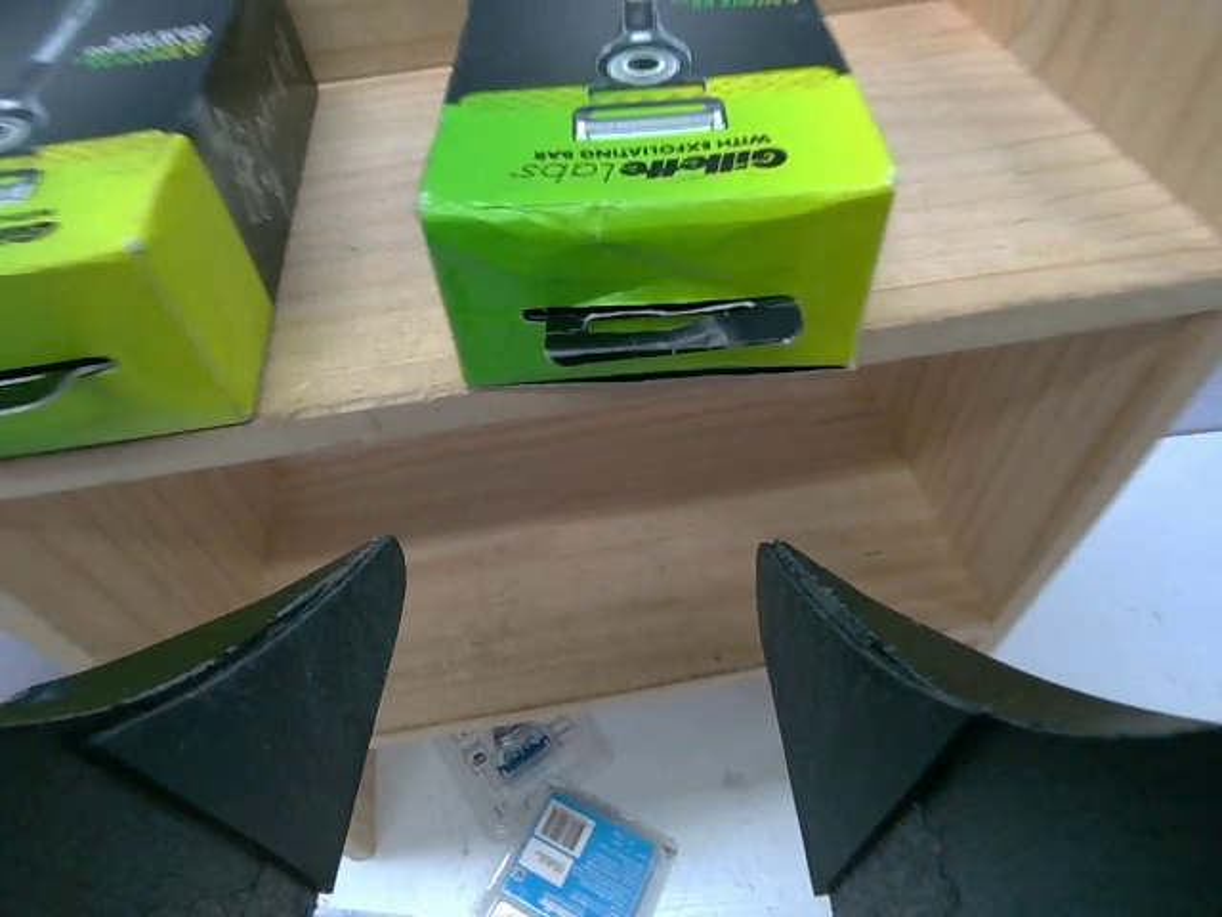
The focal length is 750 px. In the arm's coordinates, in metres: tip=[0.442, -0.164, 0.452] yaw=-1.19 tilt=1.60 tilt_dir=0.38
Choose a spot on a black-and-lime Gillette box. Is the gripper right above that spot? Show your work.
Black-and-lime Gillette box: at (659, 182)
Where the gripper would land: (619, 852)
Offset right in the picture ≈ 0.017 m
Offset up in the picture ≈ 0.058 m
Picture right, in the arm's axes = (cos(yaw), sin(yaw)) = (cos(-1.19), sin(-1.19)) = (0.372, -0.928)
Picture up, in the arm's axes = (-sin(yaw), cos(yaw)) = (0.928, 0.372)
Move = offset right × picture right + offset up × picture up = 0.017 × (0.372, -0.928) + 0.058 × (0.928, 0.372) = (0.060, 0.006) m
Target = tip + move = (0.442, -0.164) + (0.060, 0.006) = (0.502, -0.158) m
Distance to move = √(0.060² + 0.006²) = 0.060 m
Lined up (within 0.02 m)? 0.060 ≥ 0.02, so no
